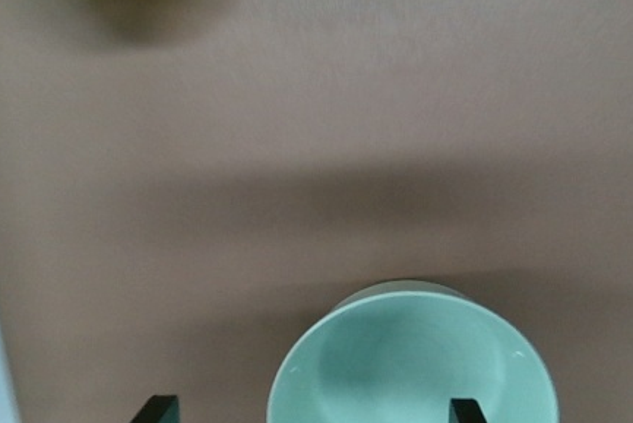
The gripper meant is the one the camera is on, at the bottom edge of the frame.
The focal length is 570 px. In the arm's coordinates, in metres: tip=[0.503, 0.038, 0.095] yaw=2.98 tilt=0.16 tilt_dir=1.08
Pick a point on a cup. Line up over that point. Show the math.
Cup: at (364, 390)
Spot straight below the gripper: (340, 280)
Offset right in the picture ~ 0.011 m
Offset up in the picture ~ -0.054 m
Picture right, in the arm's axes = (cos(yaw), sin(yaw)) = (cos(2.98), sin(2.98)) = (-0.987, 0.161)
Picture up, in the arm's axes = (-sin(yaw), cos(yaw)) = (-0.161, -0.987)
Move = offset right * picture right + offset up * picture up = 0.011 * (-0.987, 0.161) + (-0.054) * (-0.161, -0.987) = (-0.002, 0.055) m
Goal = tip + move = (0.503, 0.038) + (-0.002, 0.055) = (0.501, 0.093) m
Distance to move = sqrt((-0.002)**2 + 0.055**2) = 0.055 m
Lined up before the move (within 0.02 m)? 0.055 >= 0.02, so no
